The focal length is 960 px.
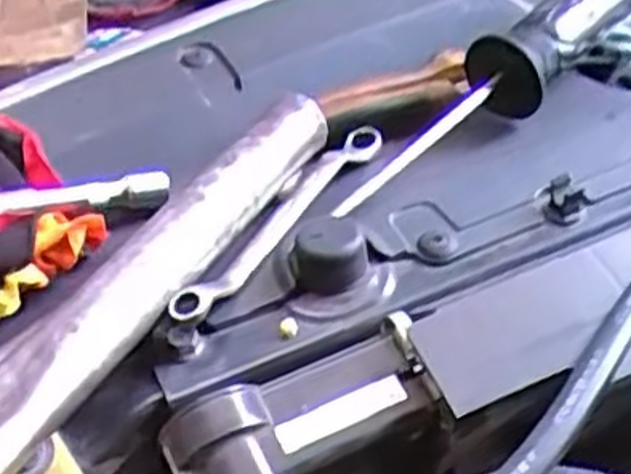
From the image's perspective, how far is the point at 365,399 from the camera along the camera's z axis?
1.151 ft

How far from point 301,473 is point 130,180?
6.87 inches

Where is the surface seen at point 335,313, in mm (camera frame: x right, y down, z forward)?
(8, 31, 395)

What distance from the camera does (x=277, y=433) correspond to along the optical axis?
340 millimetres

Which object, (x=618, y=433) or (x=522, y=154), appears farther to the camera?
(x=522, y=154)

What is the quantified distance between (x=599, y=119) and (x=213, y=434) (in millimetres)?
255

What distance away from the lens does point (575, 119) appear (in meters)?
0.47

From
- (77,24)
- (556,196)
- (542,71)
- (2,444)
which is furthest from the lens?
(77,24)

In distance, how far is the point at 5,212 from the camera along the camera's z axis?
16.42 inches

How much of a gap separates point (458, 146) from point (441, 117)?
0.02 metres

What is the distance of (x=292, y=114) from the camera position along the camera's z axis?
1.446 feet

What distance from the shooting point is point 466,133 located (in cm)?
47.0

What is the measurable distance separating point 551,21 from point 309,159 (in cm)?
14.8

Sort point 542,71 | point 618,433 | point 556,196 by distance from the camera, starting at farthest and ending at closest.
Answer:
point 542,71 → point 556,196 → point 618,433

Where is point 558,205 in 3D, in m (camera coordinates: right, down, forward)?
(0.107, -0.014, 0.427)

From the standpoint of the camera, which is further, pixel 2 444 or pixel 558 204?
pixel 558 204

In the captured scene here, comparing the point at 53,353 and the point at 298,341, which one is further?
the point at 298,341

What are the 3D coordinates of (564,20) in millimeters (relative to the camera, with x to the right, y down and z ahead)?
(127, -111, 495)

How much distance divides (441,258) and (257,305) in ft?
0.27

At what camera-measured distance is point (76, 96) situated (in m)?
0.55

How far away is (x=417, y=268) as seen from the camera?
40.9 centimetres

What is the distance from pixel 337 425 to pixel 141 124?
178 mm

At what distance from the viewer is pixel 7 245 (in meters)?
0.39
